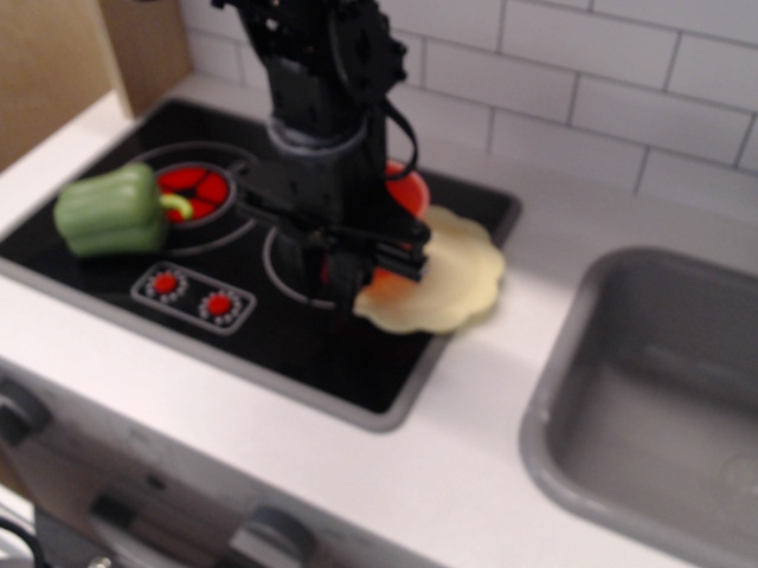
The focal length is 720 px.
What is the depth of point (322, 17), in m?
0.231
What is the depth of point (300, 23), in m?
0.223
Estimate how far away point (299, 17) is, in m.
0.221
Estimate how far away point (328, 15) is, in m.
0.233
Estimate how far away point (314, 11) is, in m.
0.225
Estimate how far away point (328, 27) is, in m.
0.237
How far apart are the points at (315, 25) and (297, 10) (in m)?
0.015
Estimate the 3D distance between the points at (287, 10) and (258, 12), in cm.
1.1
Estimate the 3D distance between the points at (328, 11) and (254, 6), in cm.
3.4
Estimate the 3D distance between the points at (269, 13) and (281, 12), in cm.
0.6
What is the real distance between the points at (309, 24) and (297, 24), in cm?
0.7
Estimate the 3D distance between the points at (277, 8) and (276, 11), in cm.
0.1
